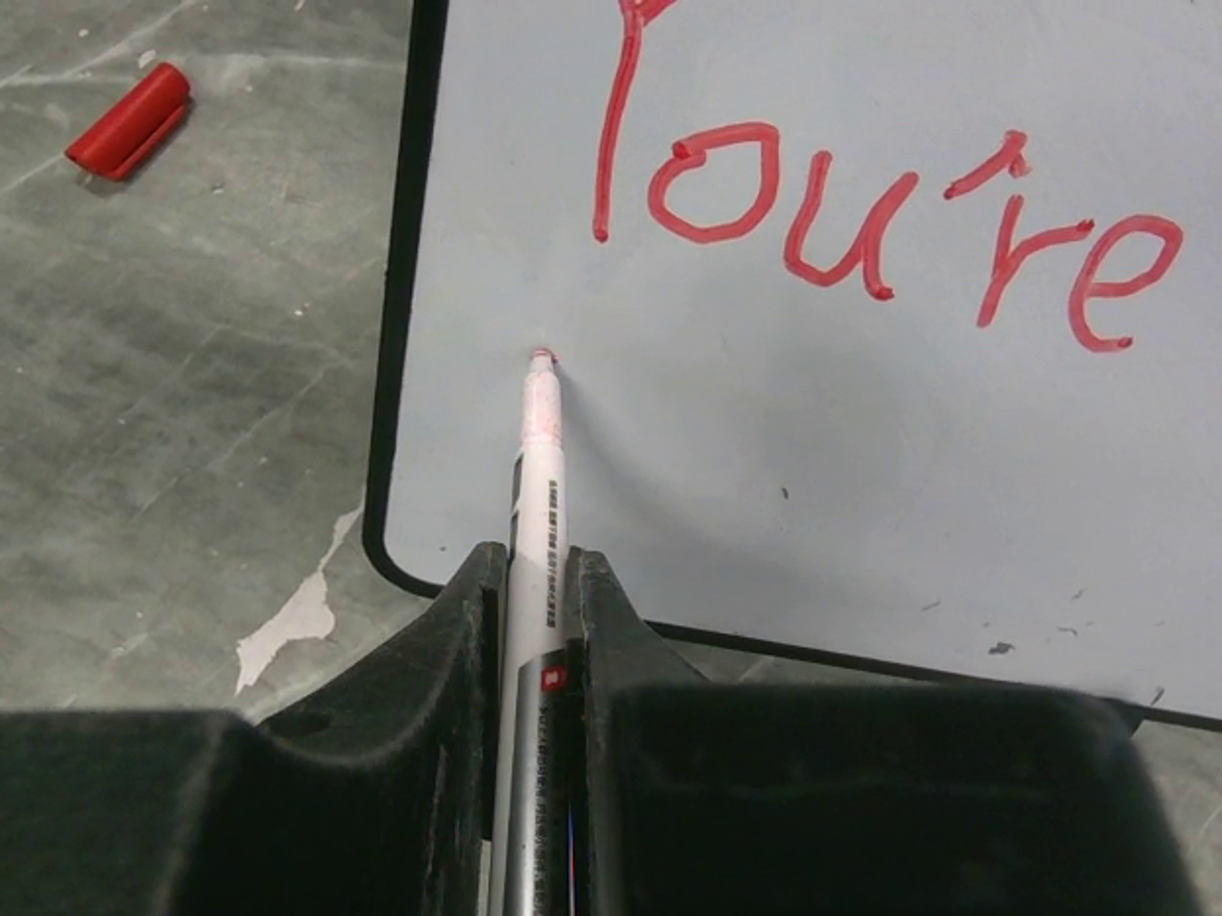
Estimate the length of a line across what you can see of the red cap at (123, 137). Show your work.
Real size ≈ 4.1 cm
Edges: (88, 170), (186, 80)
Apparent size = sqrt((186 - 88)^2 + (170 - 80)^2) = 133 px
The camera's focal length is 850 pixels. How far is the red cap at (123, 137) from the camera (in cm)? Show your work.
Distance = focal length * real size / apparent size = 850 * 4.1 / 133 = 26.2 cm
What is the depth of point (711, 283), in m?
0.172
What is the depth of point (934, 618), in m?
0.237
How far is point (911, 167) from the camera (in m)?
0.155
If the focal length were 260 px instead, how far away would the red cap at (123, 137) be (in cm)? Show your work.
Distance = focal length * real size / apparent size = 260 * 4.1 / 133 = 8.0 cm
